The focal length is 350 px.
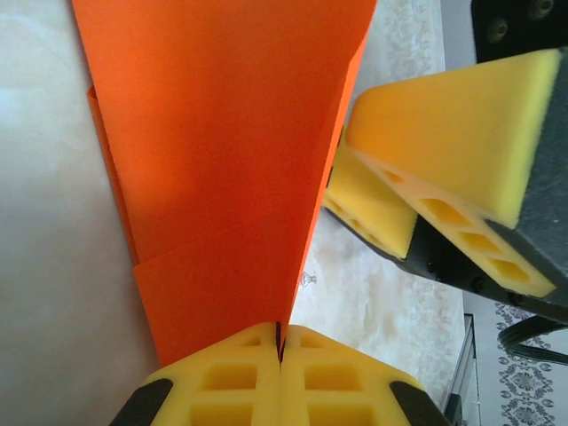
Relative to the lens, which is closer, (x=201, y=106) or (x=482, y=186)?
(x=482, y=186)

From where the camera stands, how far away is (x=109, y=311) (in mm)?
80

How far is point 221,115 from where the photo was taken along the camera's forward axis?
3.43 inches

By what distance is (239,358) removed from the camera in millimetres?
72

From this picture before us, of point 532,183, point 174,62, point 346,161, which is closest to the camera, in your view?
point 532,183

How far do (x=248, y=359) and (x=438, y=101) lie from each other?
6.7cm

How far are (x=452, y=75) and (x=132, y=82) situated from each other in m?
0.071

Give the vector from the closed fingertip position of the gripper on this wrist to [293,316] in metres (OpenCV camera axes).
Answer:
(0.005, 0.007, 0.050)

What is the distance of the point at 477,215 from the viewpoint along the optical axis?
0.067 meters

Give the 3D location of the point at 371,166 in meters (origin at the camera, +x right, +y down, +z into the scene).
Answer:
(0.022, -0.012, 0.083)

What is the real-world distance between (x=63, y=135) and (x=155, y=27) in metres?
0.033

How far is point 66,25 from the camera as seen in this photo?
0.076 metres

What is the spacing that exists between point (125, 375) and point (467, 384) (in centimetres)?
56.0

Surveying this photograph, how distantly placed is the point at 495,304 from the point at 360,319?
0.489 meters

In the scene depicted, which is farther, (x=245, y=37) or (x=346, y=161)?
(x=346, y=161)

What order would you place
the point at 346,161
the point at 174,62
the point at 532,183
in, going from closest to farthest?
the point at 532,183 < the point at 174,62 < the point at 346,161

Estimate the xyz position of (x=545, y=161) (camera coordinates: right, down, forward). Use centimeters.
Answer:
(4.9, -1.0, 6.4)

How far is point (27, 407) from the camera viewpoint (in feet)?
0.218

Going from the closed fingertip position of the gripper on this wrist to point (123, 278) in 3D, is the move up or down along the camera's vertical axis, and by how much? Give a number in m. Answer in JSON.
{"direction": "up", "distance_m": 0.019}

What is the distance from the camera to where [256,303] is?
94mm

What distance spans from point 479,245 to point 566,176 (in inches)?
0.87

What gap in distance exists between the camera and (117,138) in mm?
82

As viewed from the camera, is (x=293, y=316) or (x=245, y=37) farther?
(x=293, y=316)

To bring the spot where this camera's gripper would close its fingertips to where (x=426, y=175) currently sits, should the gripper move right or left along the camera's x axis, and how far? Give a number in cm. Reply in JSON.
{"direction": "right", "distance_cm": 3.0}

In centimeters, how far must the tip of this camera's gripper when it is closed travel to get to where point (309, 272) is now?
6.4

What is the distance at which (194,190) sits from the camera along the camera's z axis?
9.0 cm

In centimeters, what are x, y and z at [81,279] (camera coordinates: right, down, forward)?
(-4.3, 1.4, 7.6)
